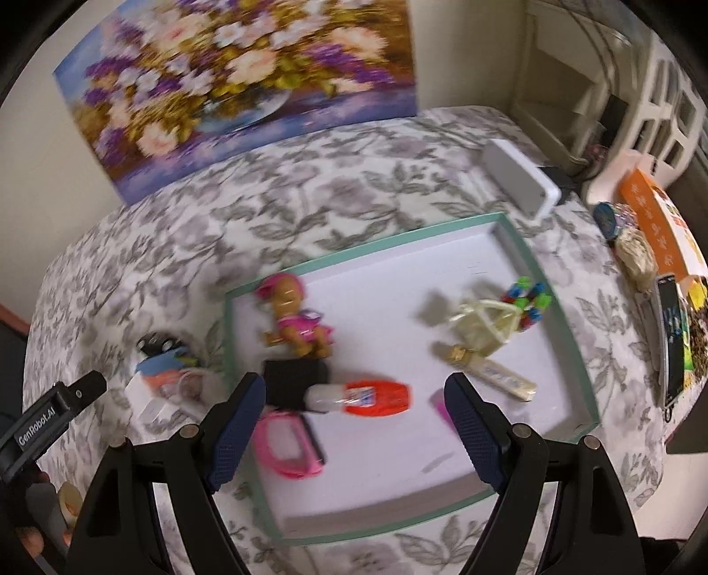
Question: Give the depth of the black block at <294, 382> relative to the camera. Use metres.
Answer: 0.197 metres

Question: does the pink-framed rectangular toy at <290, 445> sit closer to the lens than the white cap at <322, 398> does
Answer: no

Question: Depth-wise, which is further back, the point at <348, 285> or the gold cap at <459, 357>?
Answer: the point at <348, 285>

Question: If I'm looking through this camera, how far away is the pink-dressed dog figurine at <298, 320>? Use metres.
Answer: 0.219 metres

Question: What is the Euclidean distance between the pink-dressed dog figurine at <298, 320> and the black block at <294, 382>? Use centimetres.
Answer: 5.1 centimetres

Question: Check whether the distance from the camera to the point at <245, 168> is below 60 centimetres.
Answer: yes

